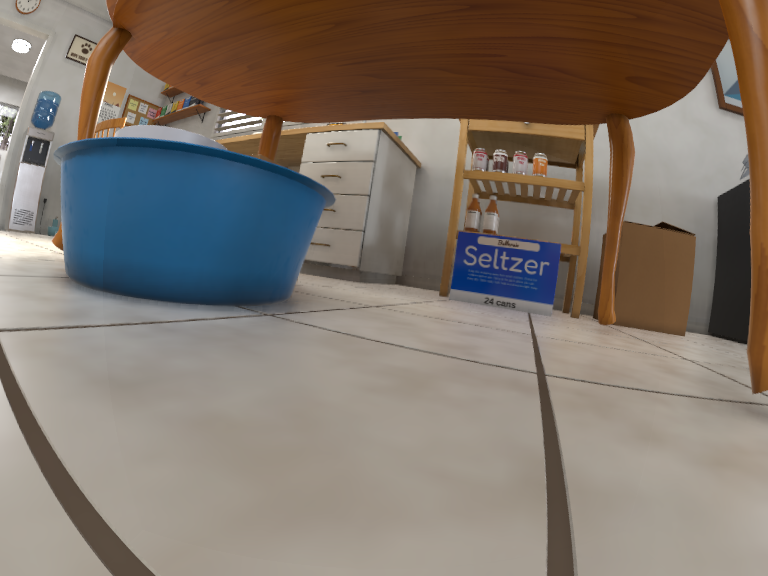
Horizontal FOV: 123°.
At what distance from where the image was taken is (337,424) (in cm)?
15.0

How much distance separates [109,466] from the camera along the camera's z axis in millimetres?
77

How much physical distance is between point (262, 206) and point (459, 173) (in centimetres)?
128.2

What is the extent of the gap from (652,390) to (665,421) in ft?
0.328

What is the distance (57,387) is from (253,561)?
0.126 meters

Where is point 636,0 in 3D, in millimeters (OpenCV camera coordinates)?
(466, -531, 387)

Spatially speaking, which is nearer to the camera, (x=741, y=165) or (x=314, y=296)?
(x=314, y=296)

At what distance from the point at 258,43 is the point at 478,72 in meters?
0.604

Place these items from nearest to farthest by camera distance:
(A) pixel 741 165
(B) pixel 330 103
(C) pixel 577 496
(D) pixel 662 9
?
(C) pixel 577 496
(D) pixel 662 9
(B) pixel 330 103
(A) pixel 741 165

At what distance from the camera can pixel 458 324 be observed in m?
0.596

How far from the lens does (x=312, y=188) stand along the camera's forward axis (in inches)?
18.54

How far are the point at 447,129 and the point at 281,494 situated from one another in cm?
237.6

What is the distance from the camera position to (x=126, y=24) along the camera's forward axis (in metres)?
0.595

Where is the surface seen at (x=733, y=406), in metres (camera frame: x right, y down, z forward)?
(0.316, 0.107, 0.200)

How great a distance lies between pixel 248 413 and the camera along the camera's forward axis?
144mm

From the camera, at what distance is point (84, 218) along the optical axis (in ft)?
1.044

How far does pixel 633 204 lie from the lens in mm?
1710

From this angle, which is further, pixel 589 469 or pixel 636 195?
pixel 636 195

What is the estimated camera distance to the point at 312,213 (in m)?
0.506

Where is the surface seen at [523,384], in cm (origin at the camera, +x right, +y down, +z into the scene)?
(10.8, 7.5, 25.5)

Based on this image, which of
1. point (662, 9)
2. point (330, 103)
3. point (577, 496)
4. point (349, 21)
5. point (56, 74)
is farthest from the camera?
point (56, 74)

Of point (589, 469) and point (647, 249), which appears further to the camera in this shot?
point (647, 249)

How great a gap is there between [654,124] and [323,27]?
2.095 m
